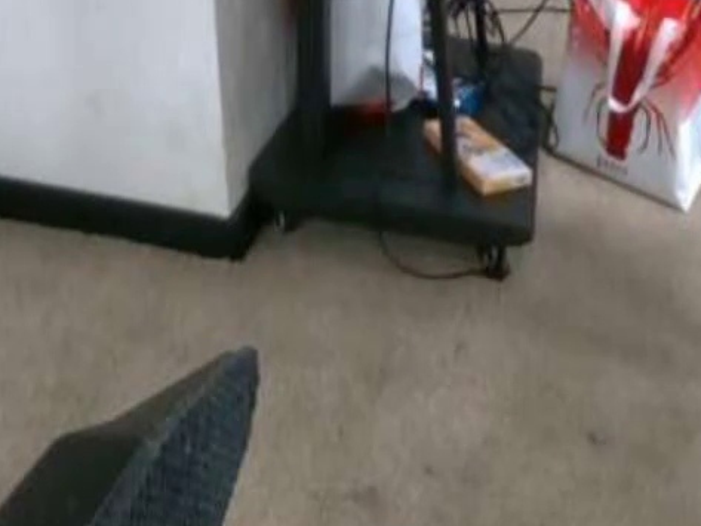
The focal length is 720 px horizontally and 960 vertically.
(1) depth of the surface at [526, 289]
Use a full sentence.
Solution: The surface at [526, 289] lies at roughly 1037 mm from the camera.
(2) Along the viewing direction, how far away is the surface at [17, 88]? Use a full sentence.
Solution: The surface at [17, 88] has a depth from the camera of 1047 mm.
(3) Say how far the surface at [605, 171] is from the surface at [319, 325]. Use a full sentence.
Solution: Taking depth into account, the surface at [605, 171] and the surface at [319, 325] are 649 mm apart.
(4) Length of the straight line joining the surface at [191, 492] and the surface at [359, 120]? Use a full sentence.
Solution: In the real scene, the surface at [191, 492] and the surface at [359, 120] are separated by 1148 mm, point to point.
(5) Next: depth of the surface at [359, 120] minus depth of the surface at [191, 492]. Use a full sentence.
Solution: The surface at [359, 120] is more remote from the camera than the surface at [191, 492] by 1130 mm.
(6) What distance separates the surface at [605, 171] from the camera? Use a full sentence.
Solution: Measured from the camera, the surface at [605, 171] is 1302 mm away.
